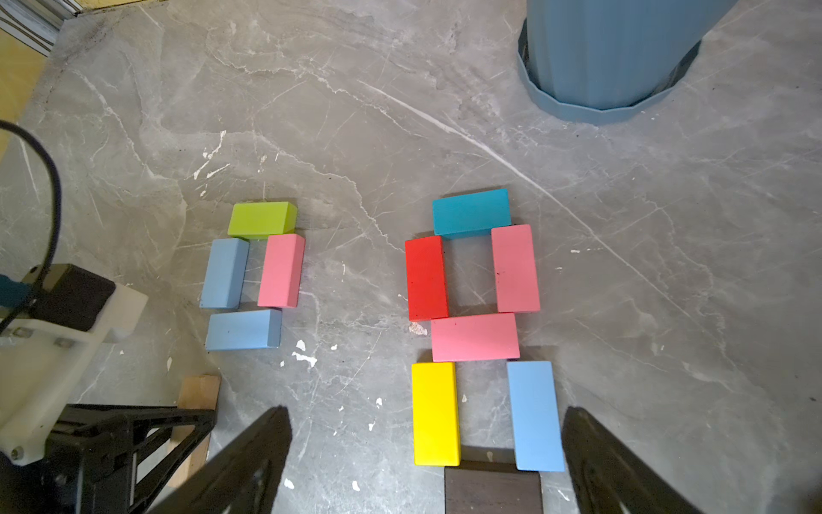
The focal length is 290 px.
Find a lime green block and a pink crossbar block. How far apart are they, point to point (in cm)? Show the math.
Lime green block: pixel (261, 220), depth: about 26.7 cm
Pink crossbar block: pixel (469, 338), depth: about 20.4 cm
Difference in the image plane: about 20.0 cm
Depth difference = 26.7 - 20.4 = 6.3 cm
Distance = sqrt(difference in the image plane^2 + depth difference^2) = sqrt(20.0^2 + 6.3^2) = 21.0 cm
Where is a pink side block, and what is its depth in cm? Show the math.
Location: (512, 243)
Edge pixels: (511, 226), (519, 312)
Span in the image = sqrt((519 - 511)^2 + (312 - 226)^2) = 86 px
Real span: about 5.9 cm
Depth = focal length * real span / span in the image = 290 * 5.9 / 86 = 19.9 cm
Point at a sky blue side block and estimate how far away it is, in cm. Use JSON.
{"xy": [535, 416], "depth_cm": 18.4}
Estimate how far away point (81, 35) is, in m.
0.429
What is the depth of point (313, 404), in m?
0.229
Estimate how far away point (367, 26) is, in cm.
32.0
